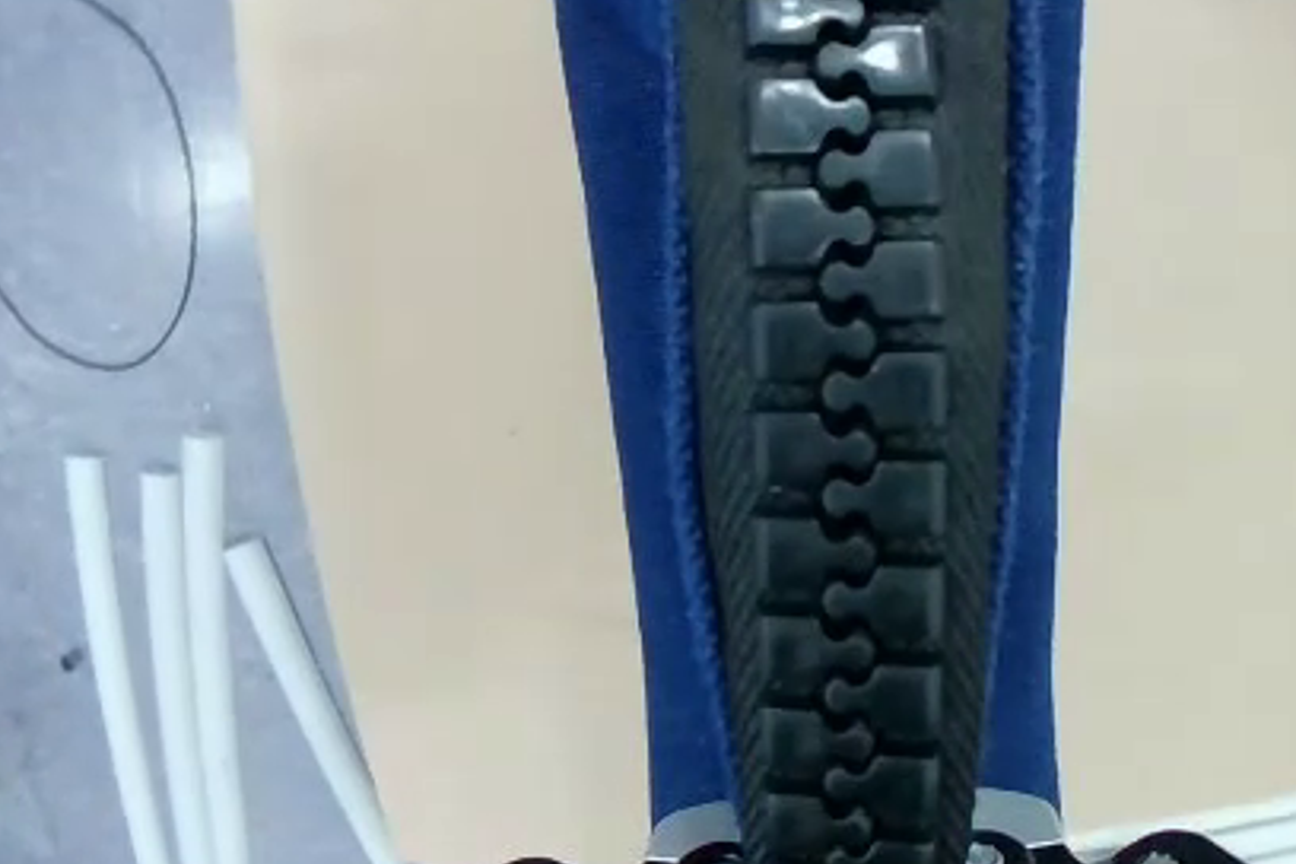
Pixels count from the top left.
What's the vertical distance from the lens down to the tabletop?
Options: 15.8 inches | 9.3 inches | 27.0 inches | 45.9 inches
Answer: 15.8 inches
